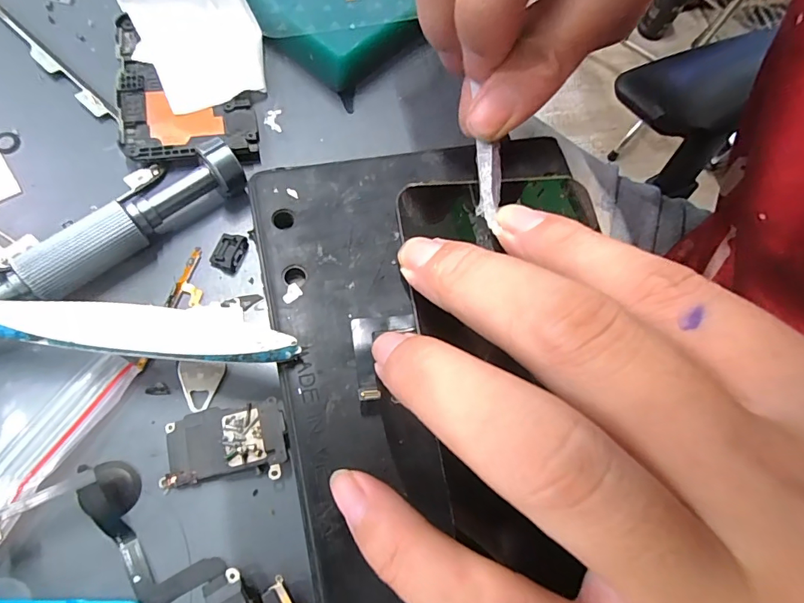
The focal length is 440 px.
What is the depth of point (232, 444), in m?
0.124
